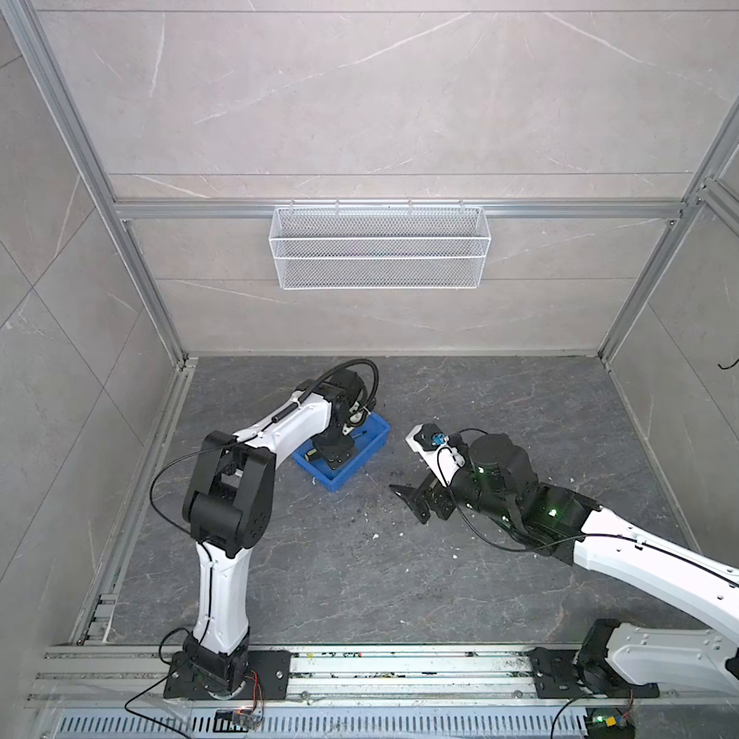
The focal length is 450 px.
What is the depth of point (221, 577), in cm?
57.8
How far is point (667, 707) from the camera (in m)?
0.728
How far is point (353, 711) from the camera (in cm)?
72.0
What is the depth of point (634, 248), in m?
1.033
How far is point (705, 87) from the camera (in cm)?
79.1
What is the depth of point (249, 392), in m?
1.150
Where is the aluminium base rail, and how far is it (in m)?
(353, 692), 0.740 m
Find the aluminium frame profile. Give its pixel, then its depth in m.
(22, 16), 0.689 m
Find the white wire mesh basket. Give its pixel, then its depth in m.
(337, 241), 0.929 m
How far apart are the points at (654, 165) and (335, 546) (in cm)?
98.9
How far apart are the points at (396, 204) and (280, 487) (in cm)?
64.3
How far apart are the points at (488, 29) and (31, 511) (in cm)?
108.5
